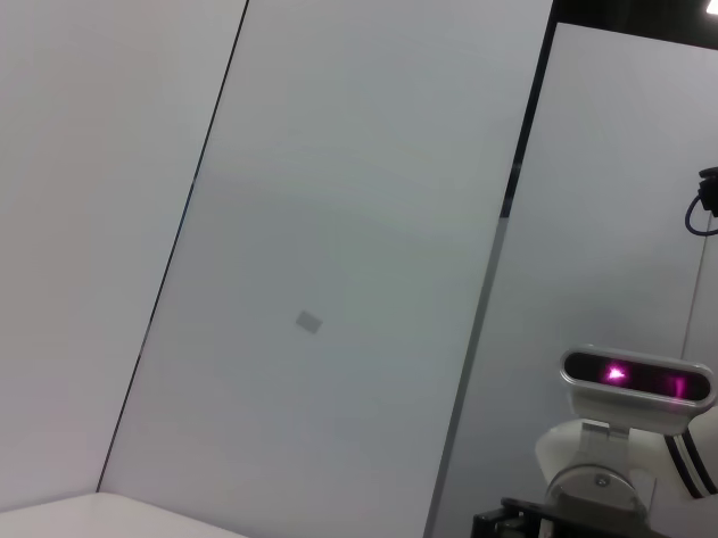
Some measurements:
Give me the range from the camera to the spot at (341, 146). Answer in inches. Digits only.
35.9
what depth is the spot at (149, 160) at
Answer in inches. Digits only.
31.6
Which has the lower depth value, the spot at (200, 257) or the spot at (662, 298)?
spot at (200, 257)
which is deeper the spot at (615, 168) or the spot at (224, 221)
spot at (615, 168)
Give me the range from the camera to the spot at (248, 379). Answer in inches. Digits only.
34.3
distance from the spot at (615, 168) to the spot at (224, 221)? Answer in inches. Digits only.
25.1
